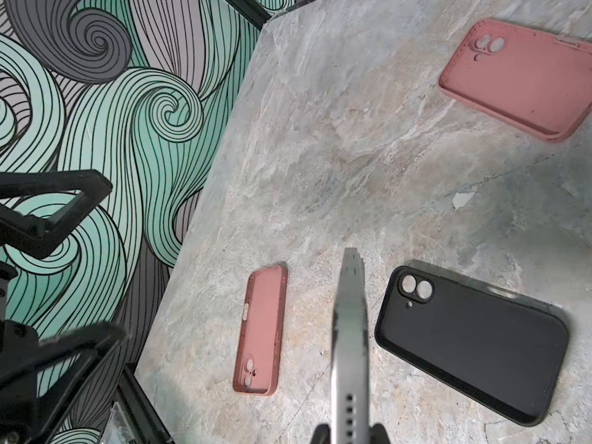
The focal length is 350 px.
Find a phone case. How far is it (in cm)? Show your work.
Position in the image: (531, 77)
Opposite edges: (507, 122), (548, 33)
Span in pixels = √((548 - 507)² + (122 - 33)²) = 98 px
Real span ≈ 8.1 cm
Distance = focal length · real span / span in pixels = 350 · 8.1 / 98 = 28.9 cm
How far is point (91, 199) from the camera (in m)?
0.214
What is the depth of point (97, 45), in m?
0.602
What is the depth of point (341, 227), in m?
0.416
